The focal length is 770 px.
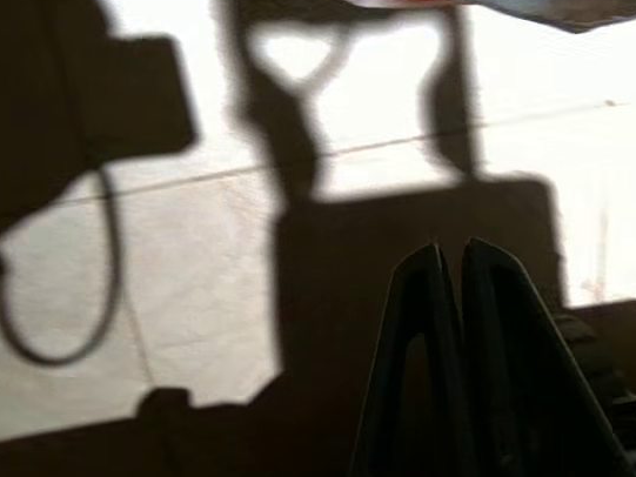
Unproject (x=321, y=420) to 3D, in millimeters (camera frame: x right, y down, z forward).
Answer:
(2, 120, 499)

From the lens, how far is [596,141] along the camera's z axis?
1.563 feet

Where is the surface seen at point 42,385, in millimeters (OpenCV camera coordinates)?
(-160, 87, 453)

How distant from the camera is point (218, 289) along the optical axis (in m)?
0.451

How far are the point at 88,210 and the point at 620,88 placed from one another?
325 millimetres

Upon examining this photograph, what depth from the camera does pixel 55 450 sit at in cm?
47.0

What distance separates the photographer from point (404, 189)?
1.493ft

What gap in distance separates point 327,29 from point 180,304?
0.175m

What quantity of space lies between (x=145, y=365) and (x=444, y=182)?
20.9cm

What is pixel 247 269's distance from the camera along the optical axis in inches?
17.76

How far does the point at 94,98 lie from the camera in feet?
1.318

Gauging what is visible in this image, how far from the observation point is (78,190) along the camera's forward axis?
417 mm

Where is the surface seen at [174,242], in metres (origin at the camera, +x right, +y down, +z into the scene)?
(-0.080, 0.003, 0.437)

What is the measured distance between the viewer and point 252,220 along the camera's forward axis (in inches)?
17.39

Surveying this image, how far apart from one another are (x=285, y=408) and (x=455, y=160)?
190 mm

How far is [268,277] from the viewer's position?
455 mm

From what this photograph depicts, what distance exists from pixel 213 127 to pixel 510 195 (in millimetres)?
185

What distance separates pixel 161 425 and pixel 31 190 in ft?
0.536
